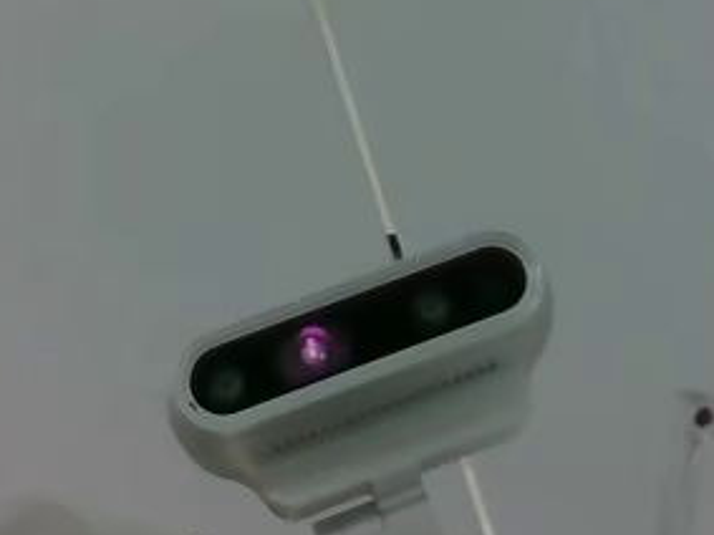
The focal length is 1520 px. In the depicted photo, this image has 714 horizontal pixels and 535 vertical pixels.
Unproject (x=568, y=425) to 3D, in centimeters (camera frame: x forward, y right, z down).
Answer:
(63.3, 8.8, 6.5)

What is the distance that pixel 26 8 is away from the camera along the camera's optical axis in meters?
0.627

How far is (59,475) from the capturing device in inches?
24.86

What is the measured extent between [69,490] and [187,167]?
0.457 ft

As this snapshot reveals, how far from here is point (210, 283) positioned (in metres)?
0.630

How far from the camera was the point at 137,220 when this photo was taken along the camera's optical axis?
62.9cm

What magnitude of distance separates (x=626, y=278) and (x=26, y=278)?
247mm

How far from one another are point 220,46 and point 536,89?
0.433 ft

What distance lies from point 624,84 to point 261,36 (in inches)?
6.00

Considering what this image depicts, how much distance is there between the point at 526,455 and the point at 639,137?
14.0cm

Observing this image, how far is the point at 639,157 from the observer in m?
0.631

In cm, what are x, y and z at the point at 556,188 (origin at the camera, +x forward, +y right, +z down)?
(63.1, 8.3, -3.3)

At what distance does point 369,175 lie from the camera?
629mm

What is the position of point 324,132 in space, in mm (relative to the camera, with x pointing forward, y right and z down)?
(628, -14, -56)

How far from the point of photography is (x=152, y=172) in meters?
0.628

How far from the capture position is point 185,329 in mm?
629

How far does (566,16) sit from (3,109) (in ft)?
0.771

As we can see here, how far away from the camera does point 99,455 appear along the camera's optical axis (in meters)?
0.631
